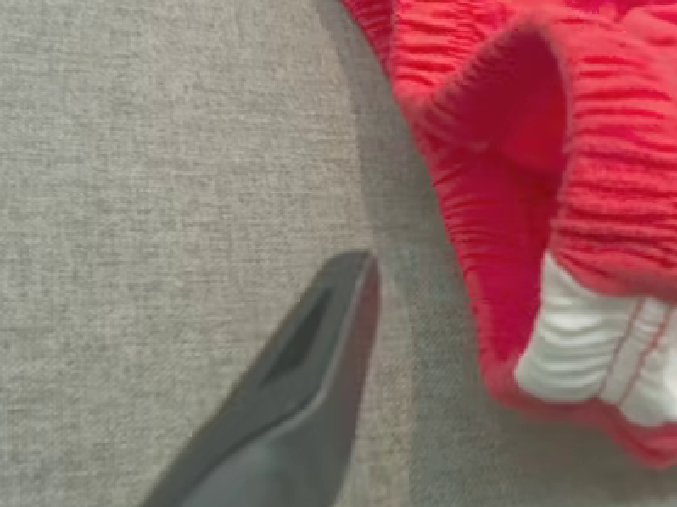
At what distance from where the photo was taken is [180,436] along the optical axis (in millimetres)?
145

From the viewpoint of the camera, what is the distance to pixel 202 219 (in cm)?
17.1

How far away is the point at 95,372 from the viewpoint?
0.149 meters

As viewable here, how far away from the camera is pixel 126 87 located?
186mm

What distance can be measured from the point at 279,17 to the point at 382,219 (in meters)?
0.064

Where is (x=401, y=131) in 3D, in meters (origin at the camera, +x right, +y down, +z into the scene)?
(0.015, -0.029, 0.197)

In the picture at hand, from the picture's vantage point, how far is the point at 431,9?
0.566ft

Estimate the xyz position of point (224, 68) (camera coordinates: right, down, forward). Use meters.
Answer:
(-0.025, -0.042, 0.195)

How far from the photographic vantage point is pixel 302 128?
0.190 metres

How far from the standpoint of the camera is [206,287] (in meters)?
0.162

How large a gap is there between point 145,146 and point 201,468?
0.110 meters

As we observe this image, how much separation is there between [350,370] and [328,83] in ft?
0.394

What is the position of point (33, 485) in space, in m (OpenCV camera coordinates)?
(-0.045, 0.035, 0.137)

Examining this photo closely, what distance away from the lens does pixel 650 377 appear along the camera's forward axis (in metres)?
0.127

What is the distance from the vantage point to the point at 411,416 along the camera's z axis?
0.156 m
